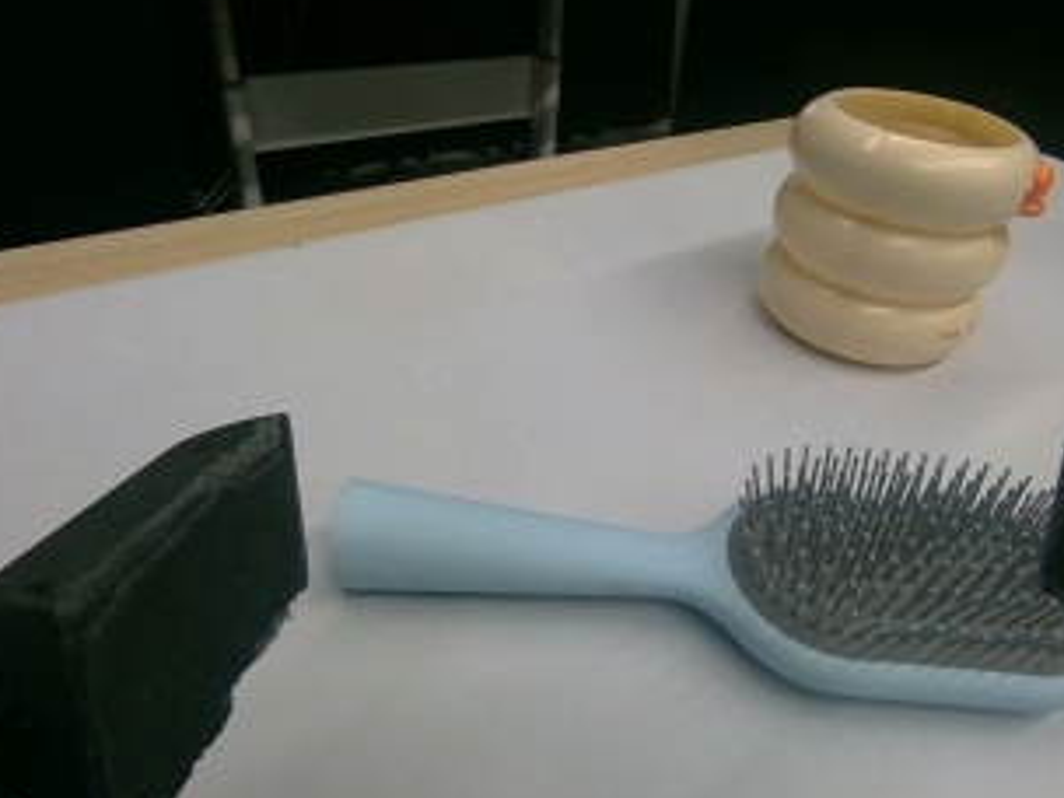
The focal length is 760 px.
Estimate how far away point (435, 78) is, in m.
1.72
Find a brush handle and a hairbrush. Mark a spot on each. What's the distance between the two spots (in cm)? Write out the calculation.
Brush handle: pixel (421, 540), depth: about 20.7 cm
Hairbrush: pixel (866, 575), depth: about 20.6 cm
Gap in the image plane: about 12.1 cm
Depth gap = 20.7 - 20.6 = 0.1 cm
Total distance = sqrt(gap in the image plane^2 + depth gap^2) = sqrt(12.1^2 + 0.1^2) = 12.1 cm
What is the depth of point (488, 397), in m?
0.29
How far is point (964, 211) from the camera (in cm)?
29.3
